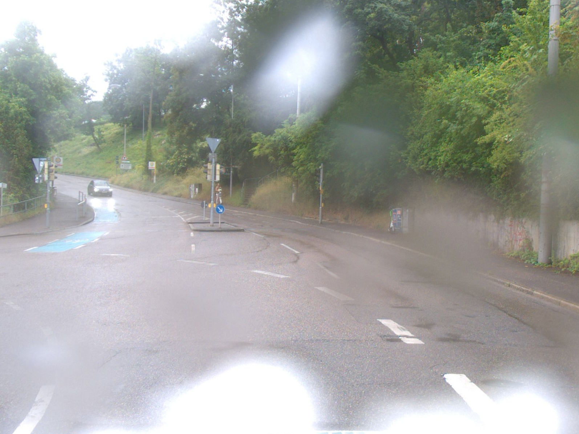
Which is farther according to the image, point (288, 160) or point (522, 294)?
point (288, 160)

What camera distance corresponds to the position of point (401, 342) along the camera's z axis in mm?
6917

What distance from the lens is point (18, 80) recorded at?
3619 cm

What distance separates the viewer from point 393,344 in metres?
6.81

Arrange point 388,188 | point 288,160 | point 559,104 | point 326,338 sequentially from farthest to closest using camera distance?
1. point 288,160
2. point 388,188
3. point 559,104
4. point 326,338

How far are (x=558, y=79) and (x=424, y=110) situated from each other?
6912 millimetres

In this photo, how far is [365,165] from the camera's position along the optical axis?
30.2 m

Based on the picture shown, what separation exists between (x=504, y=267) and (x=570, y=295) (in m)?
4.22

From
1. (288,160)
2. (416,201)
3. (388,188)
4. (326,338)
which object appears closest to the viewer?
(326,338)

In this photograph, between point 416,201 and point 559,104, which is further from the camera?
point 416,201

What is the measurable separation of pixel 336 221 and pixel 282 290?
2410cm

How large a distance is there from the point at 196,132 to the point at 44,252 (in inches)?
1459

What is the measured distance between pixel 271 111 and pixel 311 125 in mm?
18859

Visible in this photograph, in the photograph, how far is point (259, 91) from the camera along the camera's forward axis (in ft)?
188

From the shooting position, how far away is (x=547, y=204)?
49.2ft

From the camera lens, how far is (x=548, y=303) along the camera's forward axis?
9940 millimetres

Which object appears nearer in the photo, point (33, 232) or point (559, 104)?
point (559, 104)

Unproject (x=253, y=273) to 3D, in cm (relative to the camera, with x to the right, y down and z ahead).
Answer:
(-81, 122, 1336)

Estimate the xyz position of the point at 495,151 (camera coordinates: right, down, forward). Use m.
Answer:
(6.16, -1.86, 17.30)

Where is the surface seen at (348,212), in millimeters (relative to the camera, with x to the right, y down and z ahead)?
(3526, -235, 34963)

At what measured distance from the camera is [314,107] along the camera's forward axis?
40776 mm

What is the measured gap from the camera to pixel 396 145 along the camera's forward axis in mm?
23502

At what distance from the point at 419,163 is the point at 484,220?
353 cm
